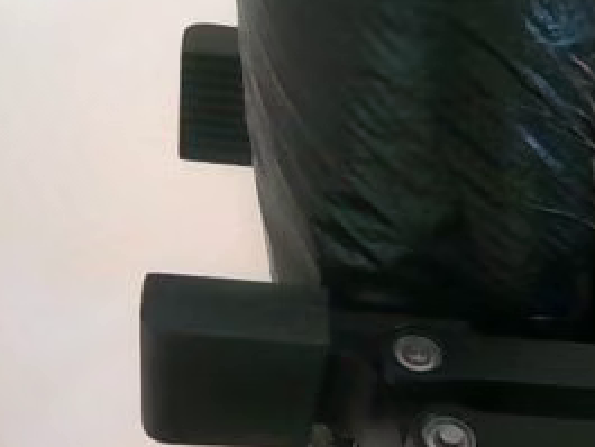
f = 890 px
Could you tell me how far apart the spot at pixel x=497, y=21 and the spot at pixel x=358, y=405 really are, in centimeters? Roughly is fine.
Around 4 cm.

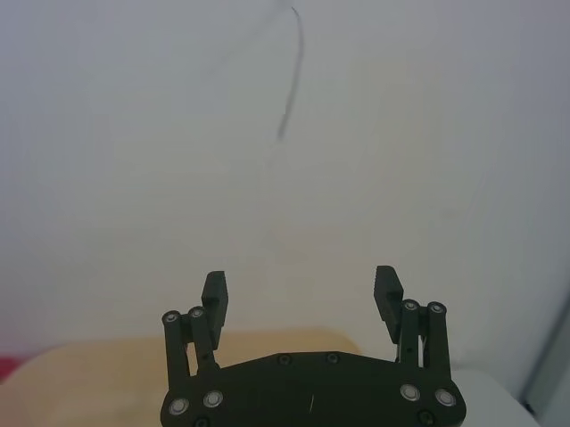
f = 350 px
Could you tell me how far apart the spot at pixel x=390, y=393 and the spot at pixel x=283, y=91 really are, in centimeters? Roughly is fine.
Around 24 cm.

